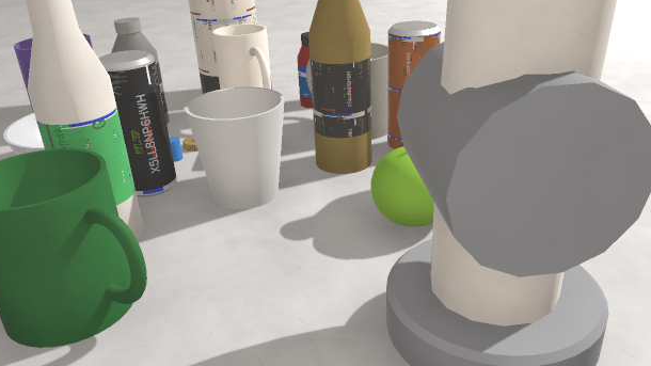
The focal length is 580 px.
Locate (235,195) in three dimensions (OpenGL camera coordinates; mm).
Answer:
(-83, -12, -534)

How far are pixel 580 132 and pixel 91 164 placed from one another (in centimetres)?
32.0

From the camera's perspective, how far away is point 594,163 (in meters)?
0.271

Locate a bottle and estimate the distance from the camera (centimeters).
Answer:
(340, 61), 54.6 centimeters

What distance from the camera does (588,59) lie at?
0.268 metres

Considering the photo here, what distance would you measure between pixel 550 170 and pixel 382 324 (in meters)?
0.171

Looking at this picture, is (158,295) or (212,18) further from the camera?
(212,18)

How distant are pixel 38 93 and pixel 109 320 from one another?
17.3 centimetres

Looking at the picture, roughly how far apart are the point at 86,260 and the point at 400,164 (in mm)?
244

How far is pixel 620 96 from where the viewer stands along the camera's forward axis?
0.257m

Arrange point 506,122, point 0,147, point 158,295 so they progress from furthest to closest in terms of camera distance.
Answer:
point 0,147 > point 158,295 > point 506,122

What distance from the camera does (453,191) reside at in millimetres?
270

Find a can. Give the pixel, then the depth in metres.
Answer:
[142, 120], 0.536 metres

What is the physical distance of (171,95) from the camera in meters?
0.860

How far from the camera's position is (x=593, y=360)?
0.333 m

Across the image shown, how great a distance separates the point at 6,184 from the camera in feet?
1.344

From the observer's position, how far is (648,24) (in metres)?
1.123

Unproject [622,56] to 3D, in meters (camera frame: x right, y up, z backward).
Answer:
(0.478, 0.204, -0.936)

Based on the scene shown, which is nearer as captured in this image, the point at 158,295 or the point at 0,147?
the point at 158,295
